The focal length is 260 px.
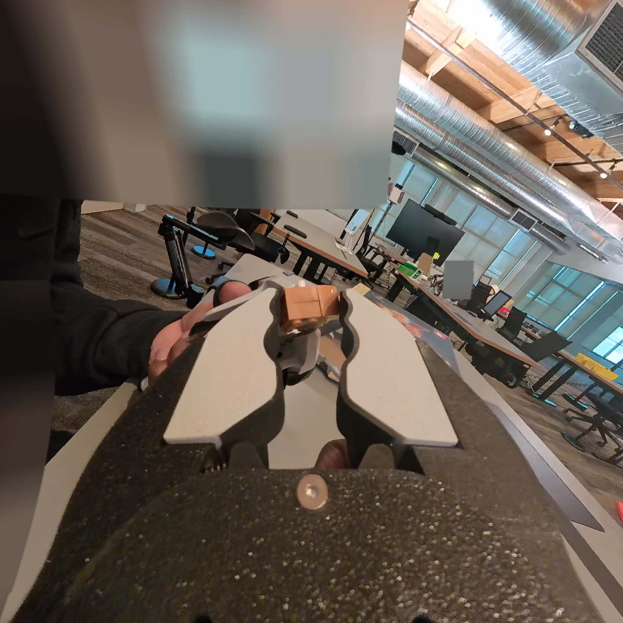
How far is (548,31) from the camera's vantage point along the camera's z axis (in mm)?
1787

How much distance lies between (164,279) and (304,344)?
6.952ft

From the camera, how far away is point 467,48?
10.792 feet

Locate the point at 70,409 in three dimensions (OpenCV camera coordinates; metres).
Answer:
(-0.903, 0.366, 0.981)

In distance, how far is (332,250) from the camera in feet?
6.775

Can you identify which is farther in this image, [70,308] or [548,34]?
[548,34]

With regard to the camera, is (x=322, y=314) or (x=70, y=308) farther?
(x=70, y=308)

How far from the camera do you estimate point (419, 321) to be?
0.648m

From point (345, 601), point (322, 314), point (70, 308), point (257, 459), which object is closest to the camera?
point (345, 601)

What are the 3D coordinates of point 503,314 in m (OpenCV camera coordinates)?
(3.309, 0.048, 4.506)

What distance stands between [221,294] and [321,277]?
3.366 m

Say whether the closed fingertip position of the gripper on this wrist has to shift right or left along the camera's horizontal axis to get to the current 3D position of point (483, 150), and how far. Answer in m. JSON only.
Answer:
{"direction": "right", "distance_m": 2.726}

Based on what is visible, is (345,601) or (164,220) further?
(164,220)

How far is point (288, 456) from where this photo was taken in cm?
25.8

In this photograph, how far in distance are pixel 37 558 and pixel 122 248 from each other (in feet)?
8.237

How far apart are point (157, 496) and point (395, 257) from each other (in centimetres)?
483.5

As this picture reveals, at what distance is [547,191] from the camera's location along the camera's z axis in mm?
4402

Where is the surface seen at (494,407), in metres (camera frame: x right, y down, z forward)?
(0.422, 0.223, 0.605)

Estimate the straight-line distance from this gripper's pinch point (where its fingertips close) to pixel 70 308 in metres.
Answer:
0.293

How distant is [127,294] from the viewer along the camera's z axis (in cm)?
166.9

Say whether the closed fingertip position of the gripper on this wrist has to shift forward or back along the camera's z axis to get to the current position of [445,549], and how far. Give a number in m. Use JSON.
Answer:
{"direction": "back", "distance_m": 0.101}

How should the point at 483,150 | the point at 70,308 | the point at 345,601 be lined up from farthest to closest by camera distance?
the point at 483,150 → the point at 70,308 → the point at 345,601

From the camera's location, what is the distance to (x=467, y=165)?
15.794 feet

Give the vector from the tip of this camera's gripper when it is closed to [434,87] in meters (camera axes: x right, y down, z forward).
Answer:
(1.760, -3.192, 3.591)

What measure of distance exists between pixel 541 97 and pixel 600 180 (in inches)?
90.89

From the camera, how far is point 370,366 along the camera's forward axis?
83mm

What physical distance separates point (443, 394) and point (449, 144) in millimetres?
5926
